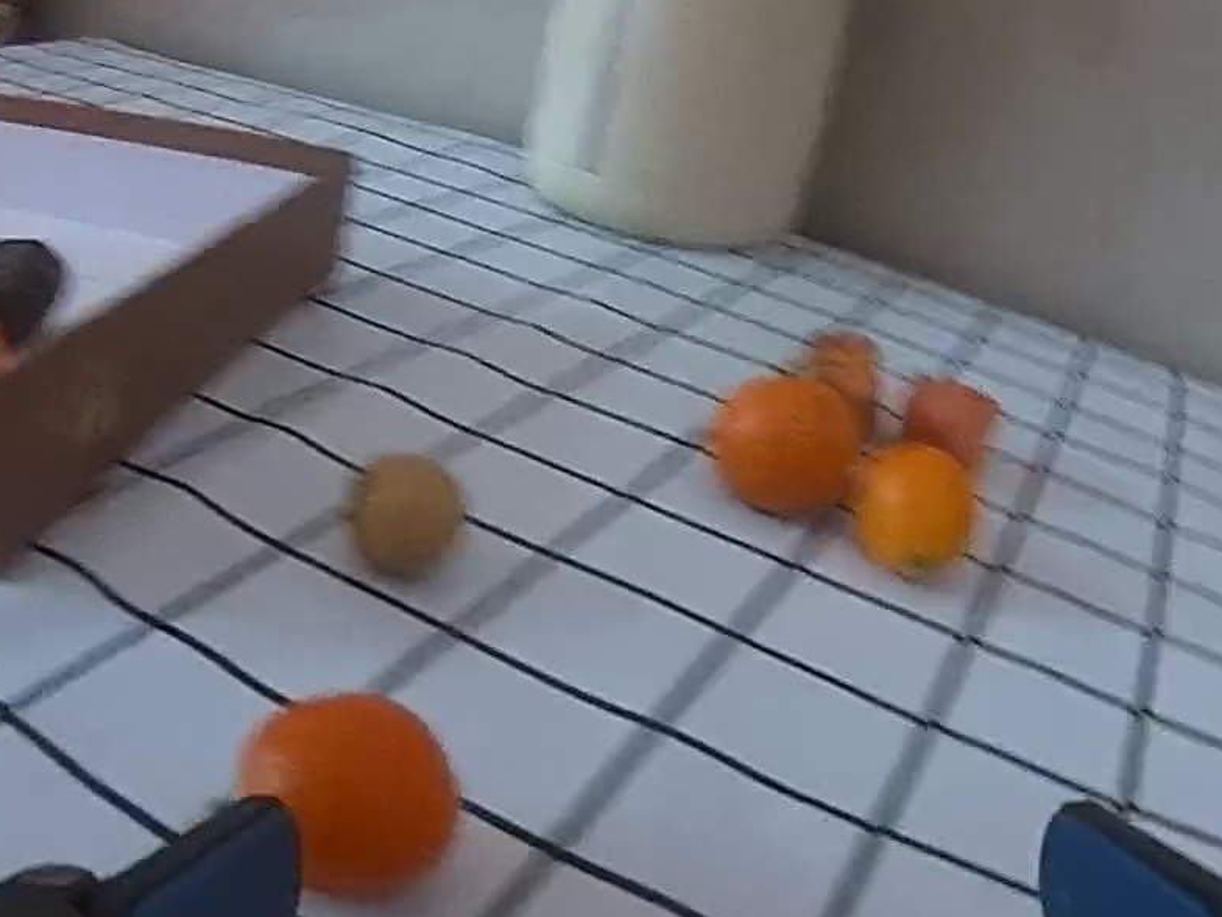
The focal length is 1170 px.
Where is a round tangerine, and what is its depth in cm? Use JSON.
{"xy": [915, 506], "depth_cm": 29.0}
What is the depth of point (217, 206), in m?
0.386
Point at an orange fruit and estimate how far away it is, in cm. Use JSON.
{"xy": [784, 442], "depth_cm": 30.3}
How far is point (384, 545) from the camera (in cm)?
24.5
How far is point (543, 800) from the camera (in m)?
0.205
